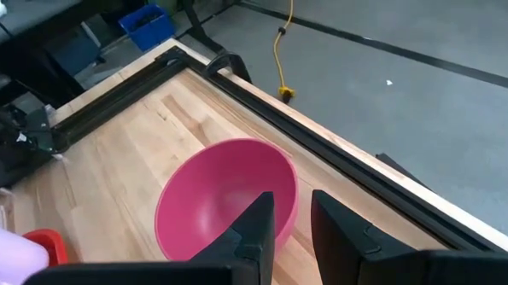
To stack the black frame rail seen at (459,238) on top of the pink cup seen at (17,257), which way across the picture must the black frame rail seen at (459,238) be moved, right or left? left
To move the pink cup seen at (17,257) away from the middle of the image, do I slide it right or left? left
